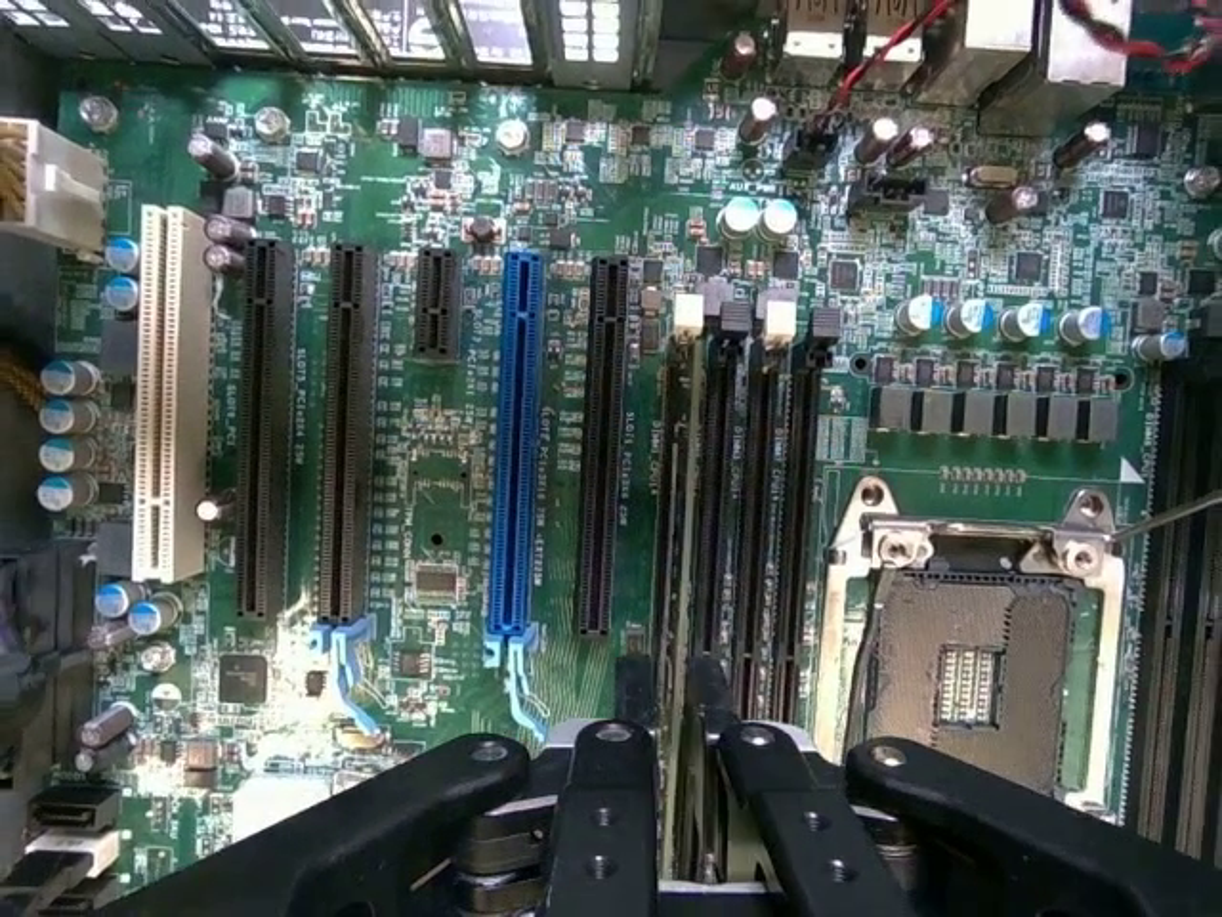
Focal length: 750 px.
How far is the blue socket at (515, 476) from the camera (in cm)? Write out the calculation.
Actual size ≈ 8.9 cm
Edges: (508, 637), (526, 252)
Size in the image = √((526 - 508)² + (637 - 252)²) = 385 px
Distance = focal length × actual size / size in the image = 750 × 8.9 / 385 = 17.3 cm
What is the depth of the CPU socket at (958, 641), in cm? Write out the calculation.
Actual size ≈ 7.7 cm
Edges: (819, 633), (1120, 651)
Size in the image = √((1120 - 819)² + (651 - 633)²) = 302 px
Distance = focal length × actual size / size in the image = 750 × 7.7 / 302 = 19.1 cm
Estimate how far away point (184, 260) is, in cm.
16.5
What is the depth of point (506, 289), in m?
0.17
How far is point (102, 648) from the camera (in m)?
0.17
